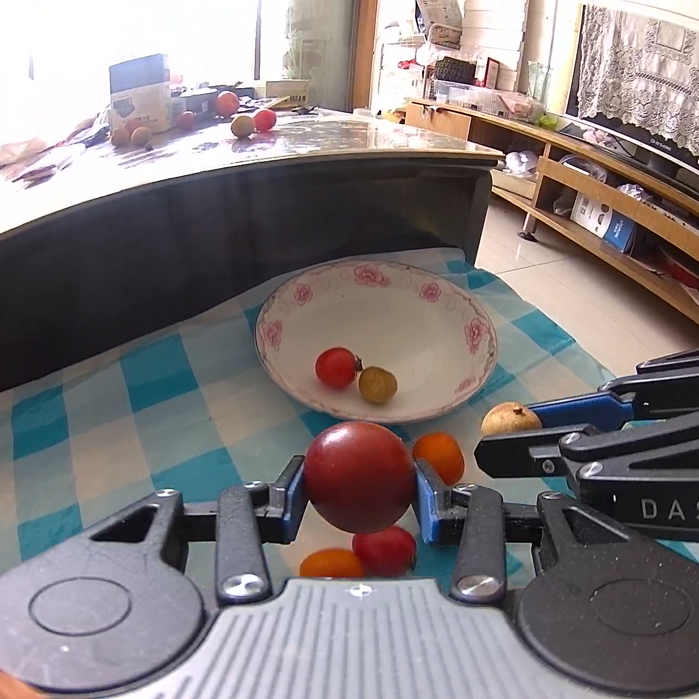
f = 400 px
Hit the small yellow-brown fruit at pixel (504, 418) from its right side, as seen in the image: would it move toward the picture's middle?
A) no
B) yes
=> B
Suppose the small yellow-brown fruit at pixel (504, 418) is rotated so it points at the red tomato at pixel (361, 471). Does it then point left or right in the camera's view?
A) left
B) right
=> A
